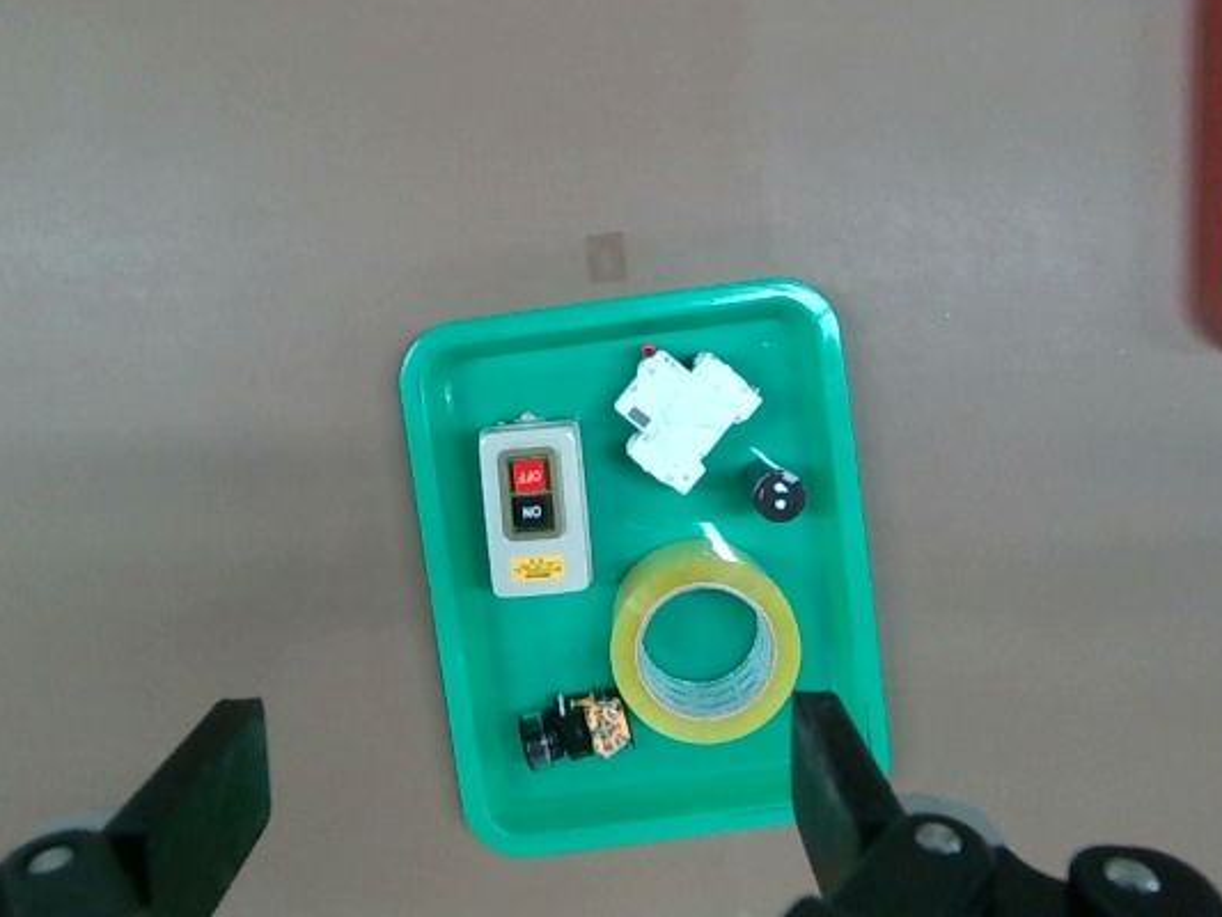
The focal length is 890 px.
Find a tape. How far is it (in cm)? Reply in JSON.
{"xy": [702, 711], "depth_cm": 52.1}
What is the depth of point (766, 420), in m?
0.55
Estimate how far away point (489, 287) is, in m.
0.55
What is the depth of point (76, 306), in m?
0.56
